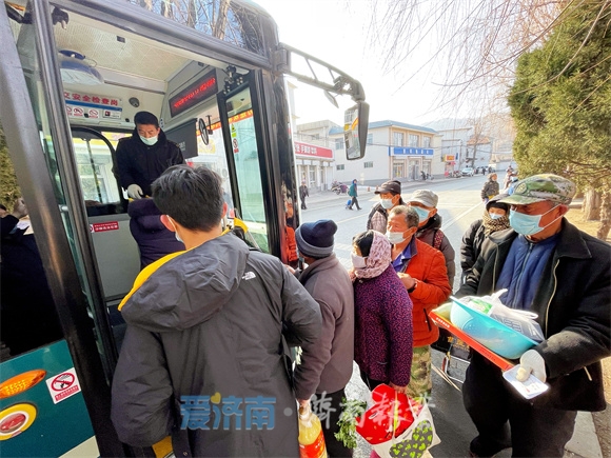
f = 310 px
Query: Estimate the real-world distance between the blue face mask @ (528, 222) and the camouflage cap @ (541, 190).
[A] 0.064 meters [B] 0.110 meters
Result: B
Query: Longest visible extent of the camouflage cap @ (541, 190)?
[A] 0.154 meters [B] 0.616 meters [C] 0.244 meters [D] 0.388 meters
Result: C
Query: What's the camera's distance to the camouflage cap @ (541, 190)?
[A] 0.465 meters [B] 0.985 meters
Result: B
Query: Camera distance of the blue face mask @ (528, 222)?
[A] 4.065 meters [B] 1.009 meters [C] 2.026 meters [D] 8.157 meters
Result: B
